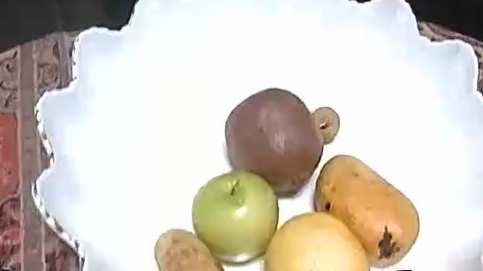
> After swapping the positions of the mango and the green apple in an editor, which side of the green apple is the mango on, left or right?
left
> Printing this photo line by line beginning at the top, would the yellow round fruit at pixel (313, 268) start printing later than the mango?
yes
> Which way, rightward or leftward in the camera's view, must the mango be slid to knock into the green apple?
leftward
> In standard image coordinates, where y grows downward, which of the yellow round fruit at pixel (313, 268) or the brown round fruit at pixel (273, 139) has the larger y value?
the yellow round fruit
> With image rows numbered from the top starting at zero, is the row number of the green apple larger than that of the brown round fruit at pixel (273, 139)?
yes
